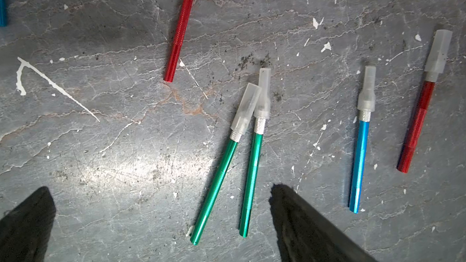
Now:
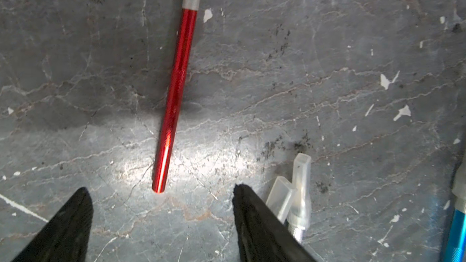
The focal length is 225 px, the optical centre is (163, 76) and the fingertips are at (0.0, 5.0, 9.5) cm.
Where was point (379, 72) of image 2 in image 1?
[311, 16]
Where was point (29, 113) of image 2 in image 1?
[80, 11]
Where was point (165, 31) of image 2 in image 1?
out of view
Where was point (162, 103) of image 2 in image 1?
[175, 17]
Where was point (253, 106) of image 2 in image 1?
[235, 29]
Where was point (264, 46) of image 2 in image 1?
out of view
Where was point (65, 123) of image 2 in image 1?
[105, 23]
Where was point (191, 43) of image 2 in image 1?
out of view
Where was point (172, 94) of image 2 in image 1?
[184, 9]
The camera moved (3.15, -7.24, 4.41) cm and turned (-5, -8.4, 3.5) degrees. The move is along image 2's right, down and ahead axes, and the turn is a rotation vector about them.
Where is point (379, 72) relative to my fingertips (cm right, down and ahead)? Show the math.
Match in image 1: (311, 16)
Lens distortion: small
With the camera's turn undone = (311, 16) rotated by (5, 8.4, -3.5) degrees = (364, -26)
Shift in y = -26 - 72 = -98 px
Pixels from centre = -26 - 76 = -102 px
Depth = (focal length · move down - pixels from centre · move ahead) / shift = (225 · (-7.24) - (-102) · 4.41) / (-98) = (-1629 - (-449.82)) / (-98) = -1179.18 / (-98) = 12.0 cm
Right of the camera = (x - centre x) · depth / focal length = (379 - 163) · 12.0 / 225 = 11.5 cm
Down from the camera = (y - centre y) · depth / focal length = (72 - 76) · 12.0 / 225 = -0.2 cm
From the fingertips = (right, down, depth) - fingertips = (11.5, -0.2, 12.0) - (0.0, 5.0, 9.5) = (11.5, -5.2, 2.5) cm
Between the fingers? no
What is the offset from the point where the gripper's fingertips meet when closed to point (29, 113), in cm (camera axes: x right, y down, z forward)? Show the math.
Match in image 1: (80, 11)
Lens distortion: small
With the camera's turn undone = (80, 11) rotated by (5, 8.4, -3.5) degrees = (110, -3)
Shift in y = -3 - 113 = -116 px
Pixels from centre = -3 - 76 = -79 px
Depth = (focal length · move down - pixels from centre · move ahead) / shift = (225 · (-7.24) - (-79) · 4.41) / (-116) = (-1629 - (-348.39)) / (-116) = -1280.61 / (-116) = 11.0 cm
Right of the camera = (x - centre x) · depth / focal length = (29 - 163) · 11.0 / 225 = -6.6 cm
Down from the camera = (y - centre y) · depth / focal length = (113 - 76) · 11.0 / 225 = 1.8 cm
From the fingertips = (right, down, depth) - fingertips = (-6.6, 1.8, 11.0) - (0.0, 5.0, 9.5) = (-6.6, -3.2, 1.5) cm
Between the fingers? no
